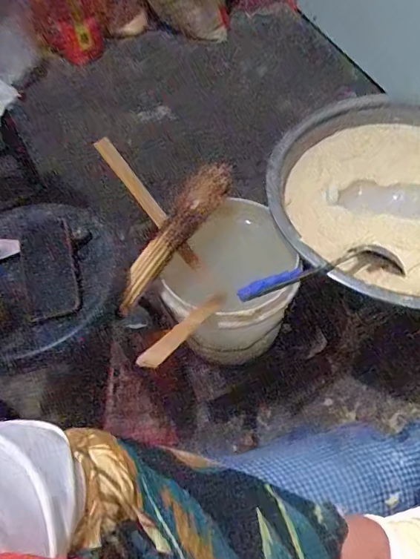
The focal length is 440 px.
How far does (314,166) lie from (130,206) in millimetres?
379

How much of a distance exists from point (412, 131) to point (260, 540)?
910mm

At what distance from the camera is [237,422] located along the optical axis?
3.203 ft

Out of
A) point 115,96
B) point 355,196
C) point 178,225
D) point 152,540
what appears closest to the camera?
point 152,540

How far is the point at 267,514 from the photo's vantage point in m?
0.338

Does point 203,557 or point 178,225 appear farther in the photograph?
point 178,225

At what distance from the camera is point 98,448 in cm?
31.2

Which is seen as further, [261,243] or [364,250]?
[261,243]

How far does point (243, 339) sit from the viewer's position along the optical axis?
810mm

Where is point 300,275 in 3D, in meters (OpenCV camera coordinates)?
(0.145, -0.007, 0.712)

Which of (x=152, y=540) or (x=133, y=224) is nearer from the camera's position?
(x=152, y=540)

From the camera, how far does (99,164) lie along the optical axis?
0.730 m

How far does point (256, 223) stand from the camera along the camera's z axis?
0.874 m

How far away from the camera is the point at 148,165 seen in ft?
2.786

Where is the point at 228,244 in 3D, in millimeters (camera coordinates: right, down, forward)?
(38, -70, 886)

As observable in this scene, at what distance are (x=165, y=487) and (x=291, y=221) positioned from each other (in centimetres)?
60.7

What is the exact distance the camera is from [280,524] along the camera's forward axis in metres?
0.337

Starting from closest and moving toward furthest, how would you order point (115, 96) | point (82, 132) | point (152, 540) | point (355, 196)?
point (152, 540)
point (115, 96)
point (82, 132)
point (355, 196)

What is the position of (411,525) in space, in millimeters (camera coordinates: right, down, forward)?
(171, 209, 377)

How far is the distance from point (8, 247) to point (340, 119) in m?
0.724

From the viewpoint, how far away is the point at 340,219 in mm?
851

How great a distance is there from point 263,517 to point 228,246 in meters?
0.606

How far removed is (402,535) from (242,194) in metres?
0.636
